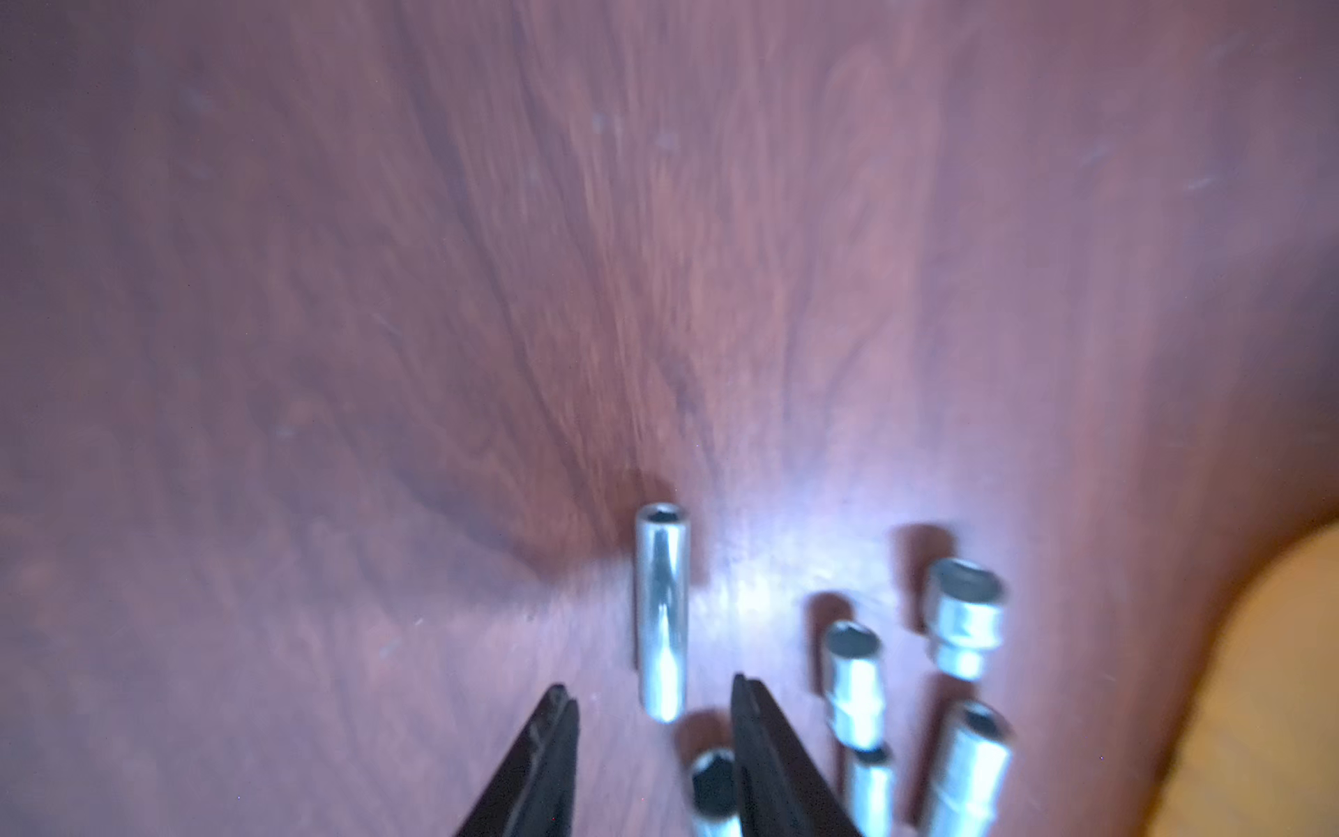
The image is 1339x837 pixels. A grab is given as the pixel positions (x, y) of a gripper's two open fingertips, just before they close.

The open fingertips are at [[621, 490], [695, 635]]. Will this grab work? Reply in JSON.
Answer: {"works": false, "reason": "finger_hits_object"}

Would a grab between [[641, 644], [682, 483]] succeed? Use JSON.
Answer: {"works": false, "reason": "finger_hits_object"}

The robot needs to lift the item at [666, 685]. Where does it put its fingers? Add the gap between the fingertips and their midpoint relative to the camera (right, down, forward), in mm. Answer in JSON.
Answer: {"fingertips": [[589, 609], [730, 602]], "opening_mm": 34, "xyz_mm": [0, 41, 114]}

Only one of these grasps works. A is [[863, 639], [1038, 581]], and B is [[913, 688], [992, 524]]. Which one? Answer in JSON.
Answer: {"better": "B", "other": "blocked"}

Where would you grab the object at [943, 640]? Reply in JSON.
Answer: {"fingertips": [[930, 676], [960, 541]]}

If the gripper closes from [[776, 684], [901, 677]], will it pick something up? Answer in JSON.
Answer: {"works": true}

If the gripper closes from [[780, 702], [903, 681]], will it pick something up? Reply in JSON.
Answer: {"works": true}

